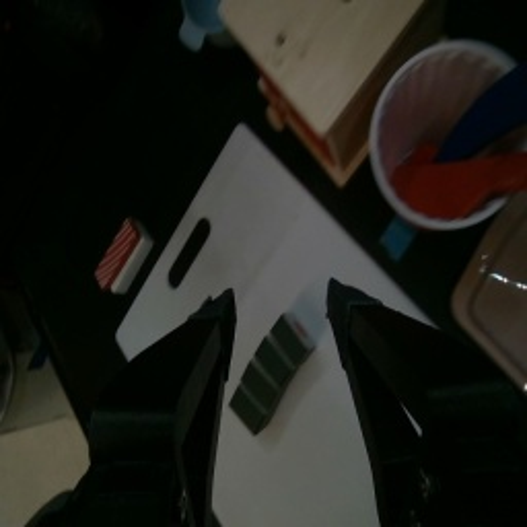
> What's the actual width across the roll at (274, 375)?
4.1 centimetres.
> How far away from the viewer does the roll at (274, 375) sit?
30.6 centimetres.
